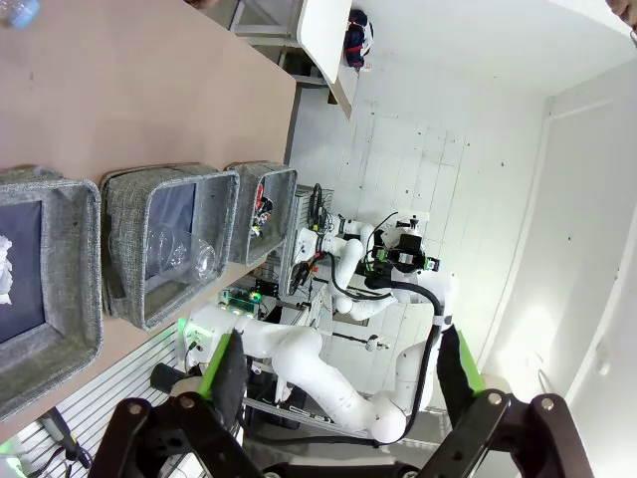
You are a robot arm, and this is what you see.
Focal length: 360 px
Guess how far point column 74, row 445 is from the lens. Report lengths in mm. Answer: Estimated at 529 millimeters.
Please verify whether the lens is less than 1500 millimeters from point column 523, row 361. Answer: No
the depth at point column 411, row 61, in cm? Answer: Roughly 312 centimeters.
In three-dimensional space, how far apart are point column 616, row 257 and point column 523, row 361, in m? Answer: Close to 1.40 meters.
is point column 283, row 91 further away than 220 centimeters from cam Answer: No
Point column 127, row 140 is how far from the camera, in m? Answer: Roughly 0.45 meters.
